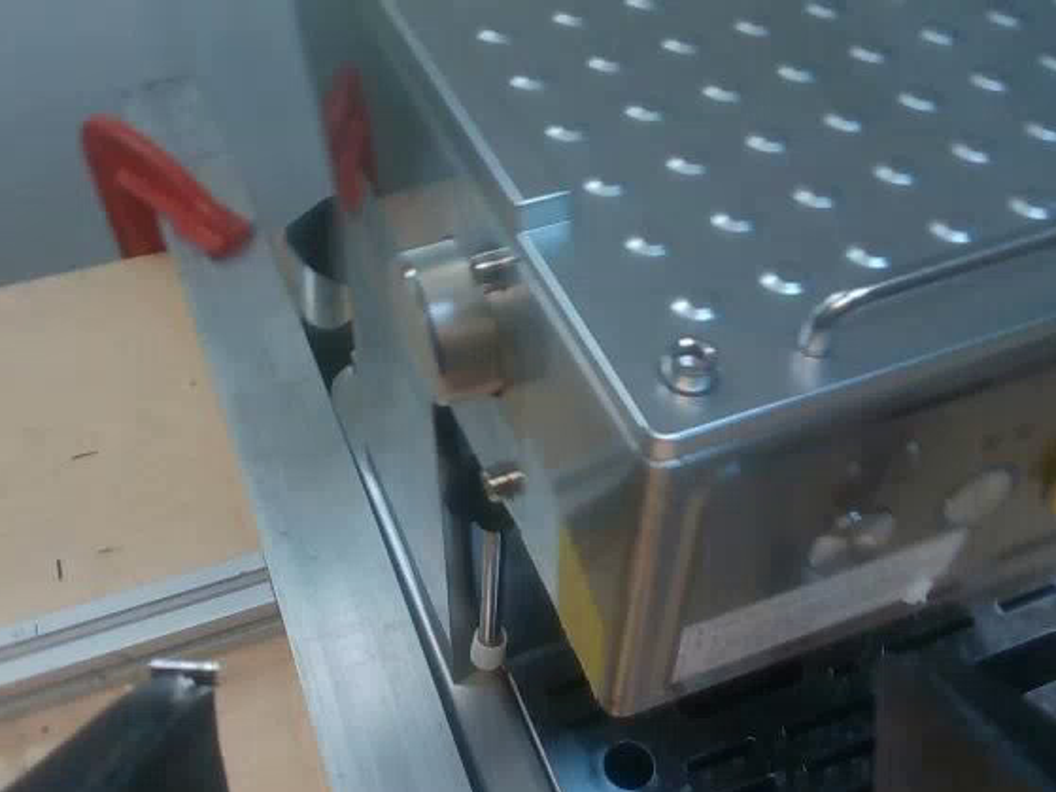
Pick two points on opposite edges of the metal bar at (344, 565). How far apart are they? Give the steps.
Physical size: about 4.8 cm
Edge pixels: (276, 588), (383, 552)
Size in pixels = sqrt((383 - 276)^2 + (588 - 552)^2) = 113 px
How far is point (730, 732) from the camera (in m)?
0.443
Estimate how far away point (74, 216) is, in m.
0.742
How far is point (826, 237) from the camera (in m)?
0.208
